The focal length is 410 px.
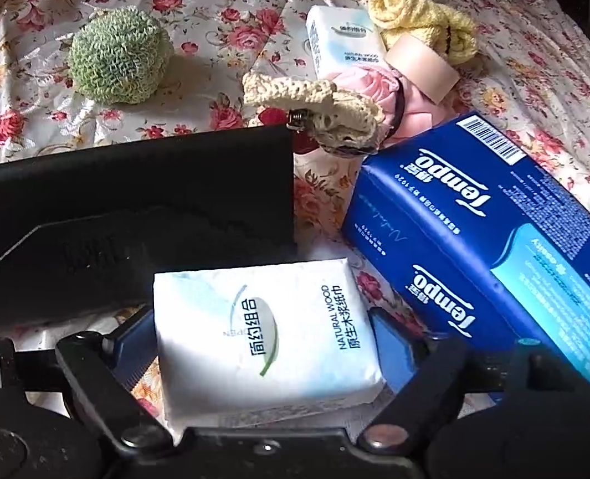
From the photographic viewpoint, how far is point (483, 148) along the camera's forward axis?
0.192m

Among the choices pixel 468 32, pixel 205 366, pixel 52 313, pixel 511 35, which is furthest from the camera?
pixel 511 35

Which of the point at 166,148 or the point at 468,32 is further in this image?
the point at 468,32

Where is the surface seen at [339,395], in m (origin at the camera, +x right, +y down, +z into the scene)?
(0.015, 0.049, 0.123)

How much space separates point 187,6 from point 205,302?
0.263 meters

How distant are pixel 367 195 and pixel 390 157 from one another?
0.021 meters

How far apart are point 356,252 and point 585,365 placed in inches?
5.03

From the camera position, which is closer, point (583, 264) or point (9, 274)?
point (9, 274)

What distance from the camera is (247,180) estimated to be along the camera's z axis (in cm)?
16.6

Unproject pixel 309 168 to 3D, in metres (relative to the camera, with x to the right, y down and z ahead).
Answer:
(0.009, -0.042, 0.245)

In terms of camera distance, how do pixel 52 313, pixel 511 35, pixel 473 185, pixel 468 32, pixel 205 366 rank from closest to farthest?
pixel 205 366
pixel 52 313
pixel 473 185
pixel 468 32
pixel 511 35

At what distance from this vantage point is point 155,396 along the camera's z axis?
140mm

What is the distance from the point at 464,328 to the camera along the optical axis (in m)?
0.172

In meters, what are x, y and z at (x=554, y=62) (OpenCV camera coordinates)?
(0.309, -0.200, 0.380)

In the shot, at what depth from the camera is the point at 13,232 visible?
12.3cm

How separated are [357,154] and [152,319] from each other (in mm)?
116

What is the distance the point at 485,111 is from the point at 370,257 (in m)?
0.186

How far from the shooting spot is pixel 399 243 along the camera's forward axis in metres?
0.185

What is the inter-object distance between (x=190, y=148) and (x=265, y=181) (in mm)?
35

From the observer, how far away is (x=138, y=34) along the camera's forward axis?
0.664ft

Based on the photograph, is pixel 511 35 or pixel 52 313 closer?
pixel 52 313

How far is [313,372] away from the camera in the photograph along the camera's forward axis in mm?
123

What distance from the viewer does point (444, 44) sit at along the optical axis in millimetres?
278
